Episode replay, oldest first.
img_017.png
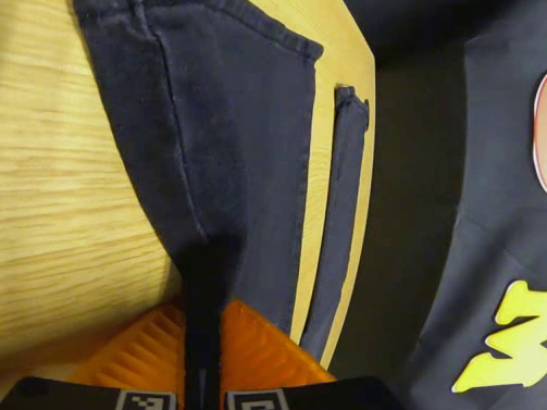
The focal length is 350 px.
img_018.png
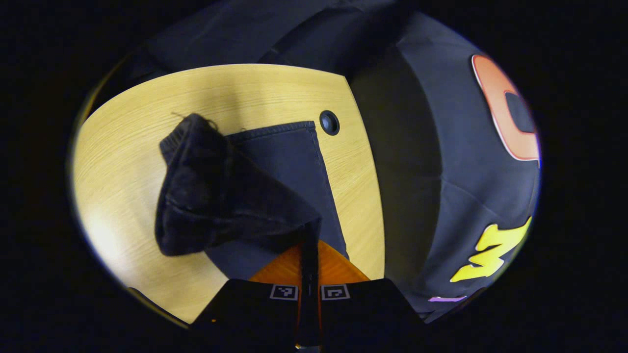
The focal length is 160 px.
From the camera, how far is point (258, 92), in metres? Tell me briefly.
0.193 metres or so.
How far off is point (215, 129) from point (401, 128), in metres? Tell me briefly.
~0.353 metres
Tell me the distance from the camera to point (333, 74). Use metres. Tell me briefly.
0.323 metres, roughly.
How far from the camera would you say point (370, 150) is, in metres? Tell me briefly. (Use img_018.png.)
0.401 metres, roughly.
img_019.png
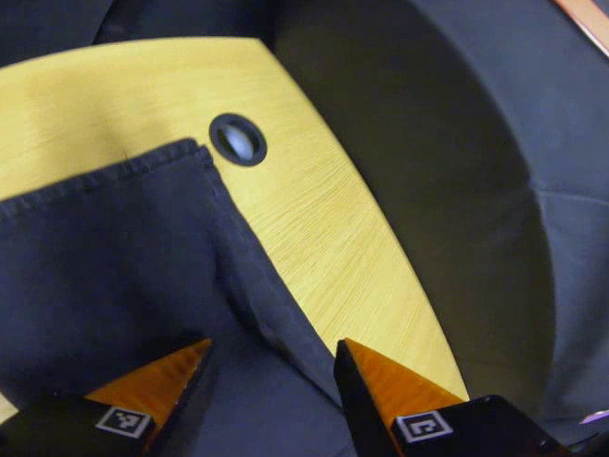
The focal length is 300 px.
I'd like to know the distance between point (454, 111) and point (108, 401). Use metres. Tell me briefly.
Roughly 0.337 metres.
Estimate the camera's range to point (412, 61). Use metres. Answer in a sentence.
I'd estimate 0.234 metres.
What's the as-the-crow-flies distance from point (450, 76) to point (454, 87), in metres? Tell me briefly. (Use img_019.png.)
Roughly 0.013 metres in a straight line.
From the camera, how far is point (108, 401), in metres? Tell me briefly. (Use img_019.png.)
0.067 metres or so.
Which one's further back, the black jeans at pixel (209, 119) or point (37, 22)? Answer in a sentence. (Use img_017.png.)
The black jeans at pixel (209, 119) lie farther out.
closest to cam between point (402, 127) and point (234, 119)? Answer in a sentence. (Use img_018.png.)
Point (234, 119) is nearer.
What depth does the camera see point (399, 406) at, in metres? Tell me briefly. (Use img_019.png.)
Somewhere near 0.081 metres.
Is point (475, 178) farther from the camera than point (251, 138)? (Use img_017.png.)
Yes.
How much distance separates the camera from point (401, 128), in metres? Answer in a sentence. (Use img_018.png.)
The depth is 0.297 metres.
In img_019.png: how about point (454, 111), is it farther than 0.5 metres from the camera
No.
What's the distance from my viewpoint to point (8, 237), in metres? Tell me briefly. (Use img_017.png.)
Approximately 0.073 metres.
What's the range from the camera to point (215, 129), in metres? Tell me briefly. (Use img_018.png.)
Close to 0.153 metres.
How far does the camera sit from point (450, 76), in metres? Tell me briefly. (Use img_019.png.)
Estimated at 0.221 metres.
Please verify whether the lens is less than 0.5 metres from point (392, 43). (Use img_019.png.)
Yes.
